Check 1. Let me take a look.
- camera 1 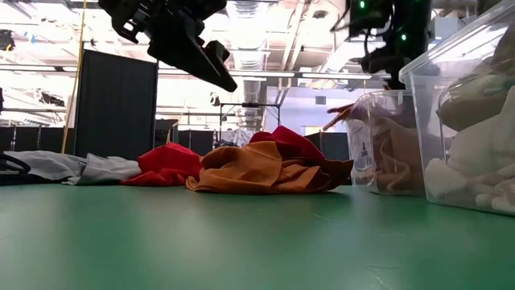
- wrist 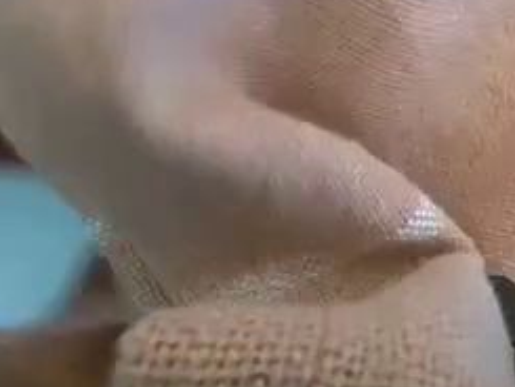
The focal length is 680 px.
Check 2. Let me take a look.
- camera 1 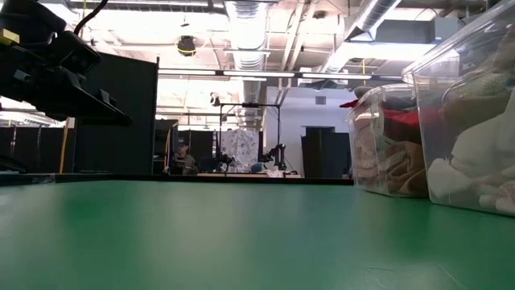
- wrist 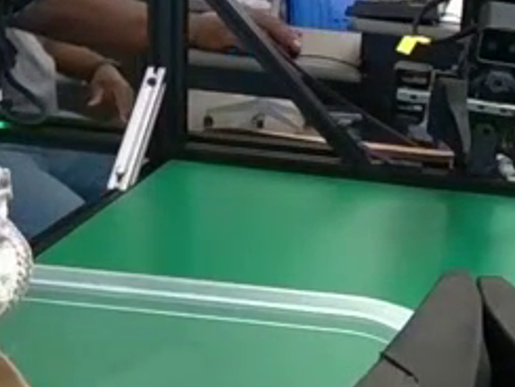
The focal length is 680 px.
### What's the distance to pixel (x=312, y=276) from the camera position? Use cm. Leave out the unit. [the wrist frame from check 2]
59.8

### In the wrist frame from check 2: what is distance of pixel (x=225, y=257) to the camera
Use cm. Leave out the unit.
63.6

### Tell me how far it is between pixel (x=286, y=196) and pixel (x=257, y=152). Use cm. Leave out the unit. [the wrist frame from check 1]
0.8

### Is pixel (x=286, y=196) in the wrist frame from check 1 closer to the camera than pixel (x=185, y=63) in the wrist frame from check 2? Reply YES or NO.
YES

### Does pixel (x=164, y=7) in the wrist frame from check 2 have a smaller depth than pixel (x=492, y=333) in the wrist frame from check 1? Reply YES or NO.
NO

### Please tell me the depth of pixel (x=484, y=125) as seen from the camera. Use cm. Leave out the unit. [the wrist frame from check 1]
12.7

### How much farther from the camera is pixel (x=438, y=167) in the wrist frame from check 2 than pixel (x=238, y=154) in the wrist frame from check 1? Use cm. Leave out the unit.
74.2

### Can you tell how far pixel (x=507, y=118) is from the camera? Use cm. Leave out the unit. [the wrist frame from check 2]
57.3

